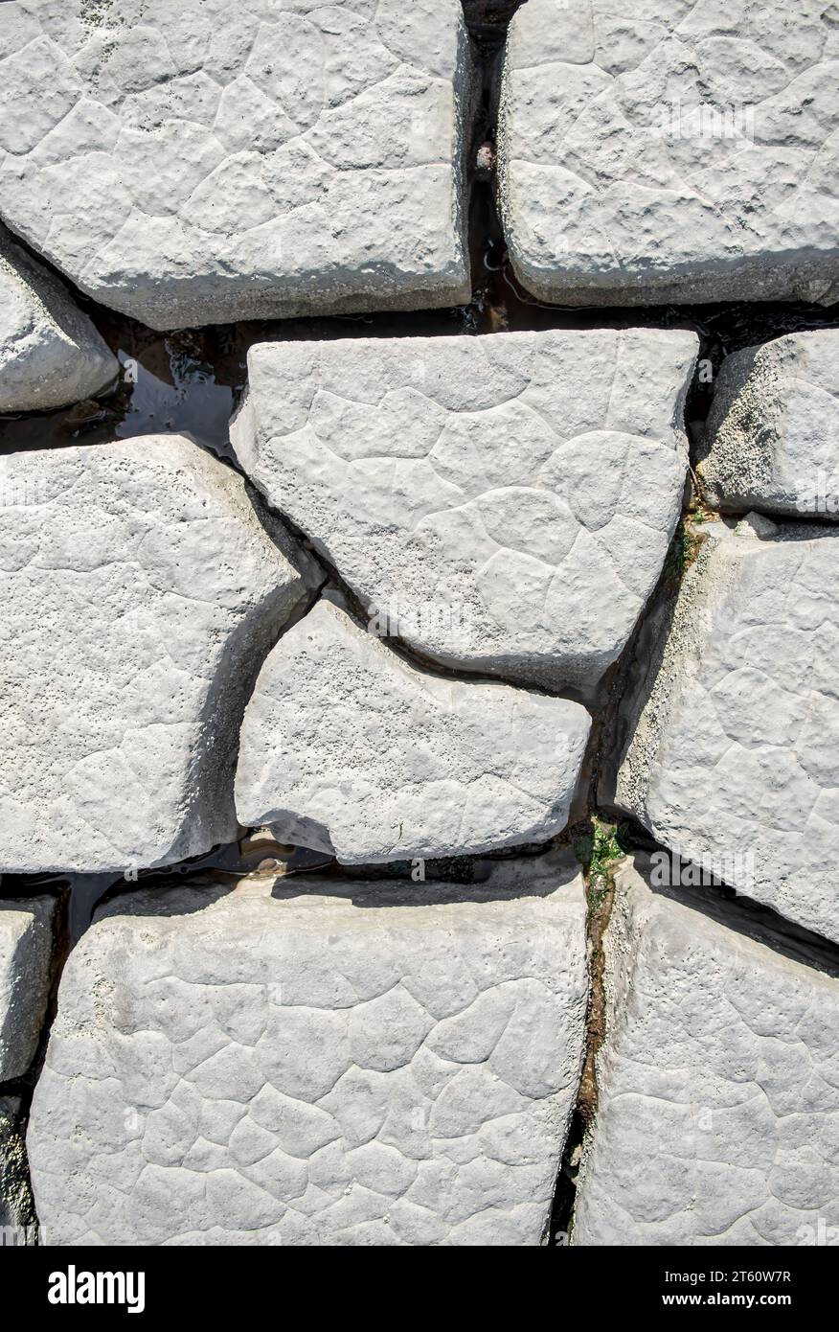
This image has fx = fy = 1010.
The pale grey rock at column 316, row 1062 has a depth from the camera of 27.6 inches.
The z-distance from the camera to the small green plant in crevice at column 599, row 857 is 29.8 inches.
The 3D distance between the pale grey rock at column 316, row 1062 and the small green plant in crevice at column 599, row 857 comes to 9.9 inches.
